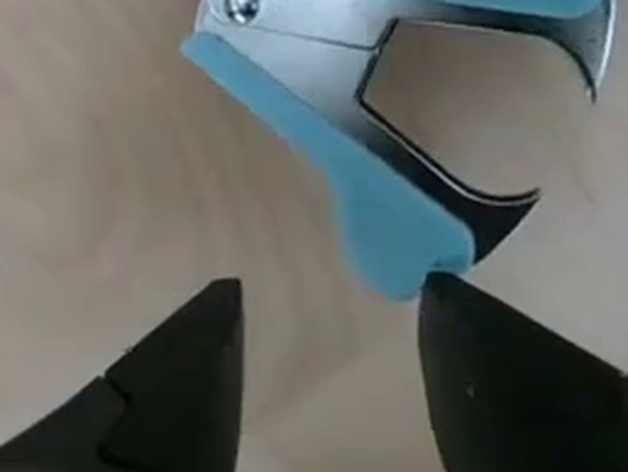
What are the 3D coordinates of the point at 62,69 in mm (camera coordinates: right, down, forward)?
(-40, -26, 122)

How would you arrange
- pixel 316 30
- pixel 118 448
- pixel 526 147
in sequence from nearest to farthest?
pixel 118 448 < pixel 316 30 < pixel 526 147

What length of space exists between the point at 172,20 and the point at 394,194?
0.044m

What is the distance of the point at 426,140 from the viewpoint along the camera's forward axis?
0.434ft

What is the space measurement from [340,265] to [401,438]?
0.038 m

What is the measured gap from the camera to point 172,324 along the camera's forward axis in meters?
0.089

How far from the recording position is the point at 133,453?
61mm

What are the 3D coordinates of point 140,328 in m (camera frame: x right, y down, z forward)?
(-0.031, 0.016, 0.140)

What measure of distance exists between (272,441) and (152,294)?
0.037m

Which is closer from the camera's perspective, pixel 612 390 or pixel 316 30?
pixel 612 390

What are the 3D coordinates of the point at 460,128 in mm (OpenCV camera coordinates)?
(24, -18, 132)

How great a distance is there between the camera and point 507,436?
81mm

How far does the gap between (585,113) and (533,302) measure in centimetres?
3.4

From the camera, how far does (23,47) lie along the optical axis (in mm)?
120

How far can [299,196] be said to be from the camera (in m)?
0.134

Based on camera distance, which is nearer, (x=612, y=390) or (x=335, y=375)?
(x=612, y=390)

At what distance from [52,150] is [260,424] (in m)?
0.063

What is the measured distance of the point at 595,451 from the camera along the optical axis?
0.215 ft

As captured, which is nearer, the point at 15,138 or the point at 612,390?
the point at 612,390

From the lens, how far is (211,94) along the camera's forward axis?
0.126m

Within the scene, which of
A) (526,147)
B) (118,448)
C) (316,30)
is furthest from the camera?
(526,147)

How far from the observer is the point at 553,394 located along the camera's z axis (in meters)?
0.073
